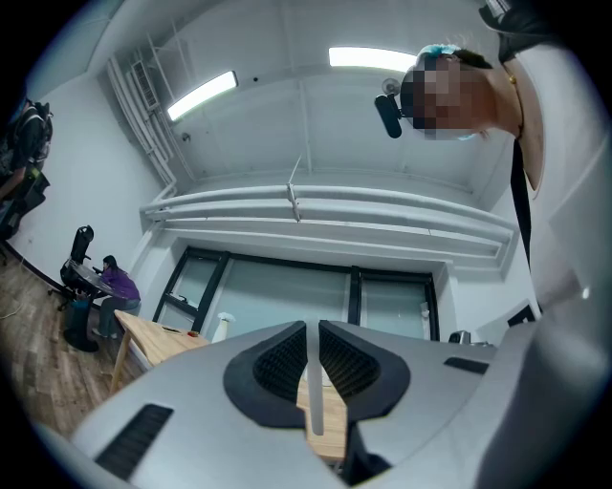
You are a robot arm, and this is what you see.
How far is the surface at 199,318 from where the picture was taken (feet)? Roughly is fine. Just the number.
4
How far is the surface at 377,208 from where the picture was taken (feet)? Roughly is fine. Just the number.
4
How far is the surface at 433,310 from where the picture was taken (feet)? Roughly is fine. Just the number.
4
